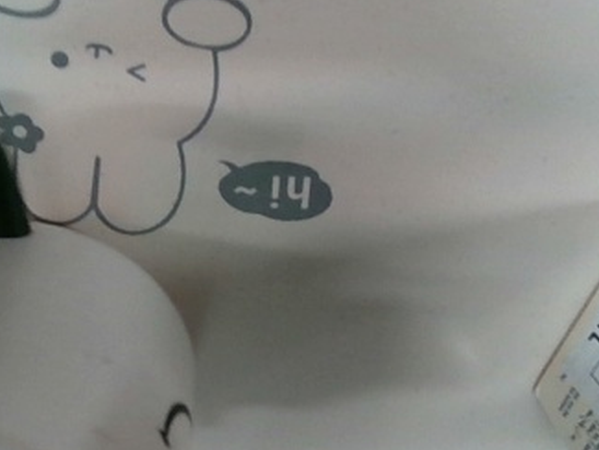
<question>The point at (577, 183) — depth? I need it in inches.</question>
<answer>7.4 in</answer>
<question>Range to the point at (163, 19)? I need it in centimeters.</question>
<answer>15.6 cm</answer>
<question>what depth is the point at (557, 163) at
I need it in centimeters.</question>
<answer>18.4 cm</answer>
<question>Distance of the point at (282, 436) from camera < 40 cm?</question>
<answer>yes</answer>
